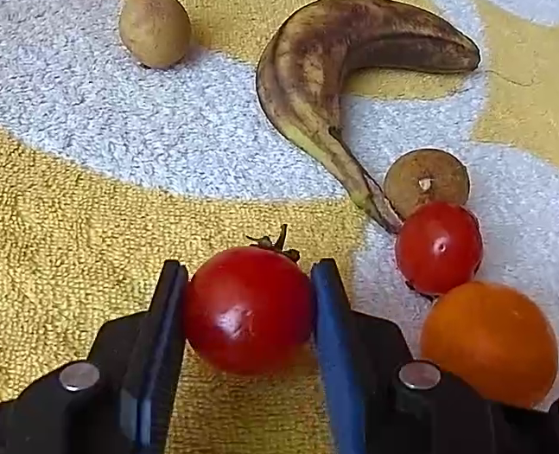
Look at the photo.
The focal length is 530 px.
Query: Find the distance between the spot at pixel (x=43, y=132) and the spot at pixel (x=346, y=310).
1: 0.112 m 2: 0.158 m
Result: 1: 0.112 m
Query: Give me the range from the camera to the spot at pixel (x=346, y=310).
1: 0.191 m 2: 0.104 m
Result: 2: 0.104 m
Query: Taking depth into account, what's the distance between the spot at pixel (x=75, y=46) and the spot at pixel (x=289, y=73)?
1: 0.173 m 2: 0.081 m 3: 0.038 m 4: 0.018 m
Result: 2: 0.081 m
